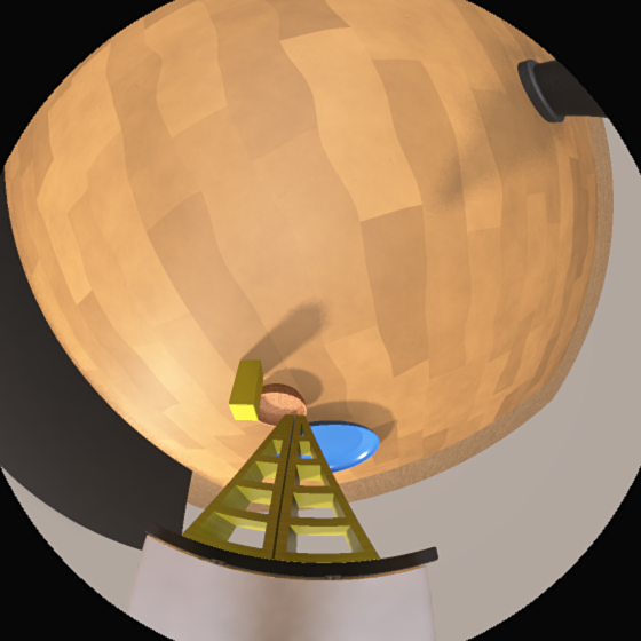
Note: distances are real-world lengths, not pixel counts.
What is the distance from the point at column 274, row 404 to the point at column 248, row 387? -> 7.5 centimetres
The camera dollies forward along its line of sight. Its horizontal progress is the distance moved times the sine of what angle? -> 31°
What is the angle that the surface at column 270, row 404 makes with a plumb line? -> 90°
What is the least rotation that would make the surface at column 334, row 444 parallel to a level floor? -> 0°
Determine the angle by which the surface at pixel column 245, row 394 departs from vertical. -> 0°
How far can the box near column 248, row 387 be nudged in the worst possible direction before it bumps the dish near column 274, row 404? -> 0.8 centimetres
